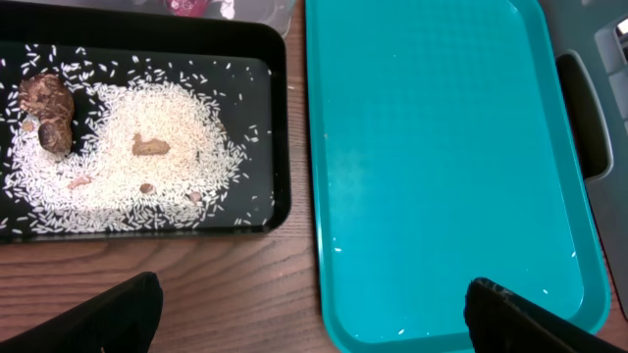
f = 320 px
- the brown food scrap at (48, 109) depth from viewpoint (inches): 9.4
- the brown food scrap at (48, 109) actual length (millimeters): 65
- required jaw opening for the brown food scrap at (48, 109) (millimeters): 29
